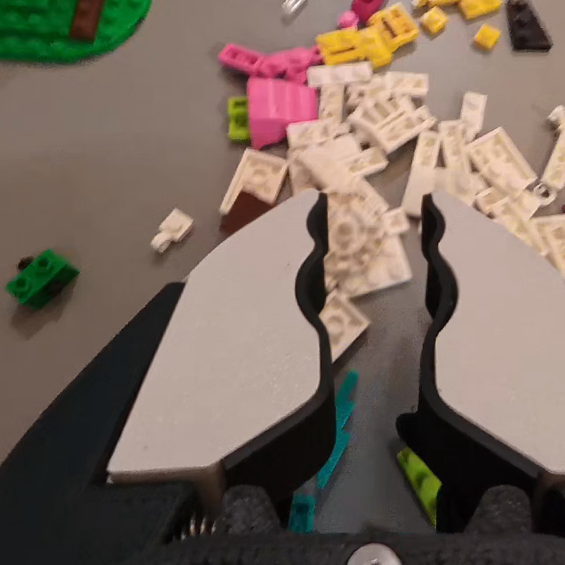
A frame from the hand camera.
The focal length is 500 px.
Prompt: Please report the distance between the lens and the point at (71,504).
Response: around 2.7 inches

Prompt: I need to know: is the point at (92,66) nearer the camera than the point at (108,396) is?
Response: no

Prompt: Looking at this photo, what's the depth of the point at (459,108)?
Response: around 7.0 inches

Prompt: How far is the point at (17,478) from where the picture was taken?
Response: around 2.9 inches

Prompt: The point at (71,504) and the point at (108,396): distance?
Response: around 0.6 inches

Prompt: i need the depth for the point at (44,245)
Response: around 7.2 inches

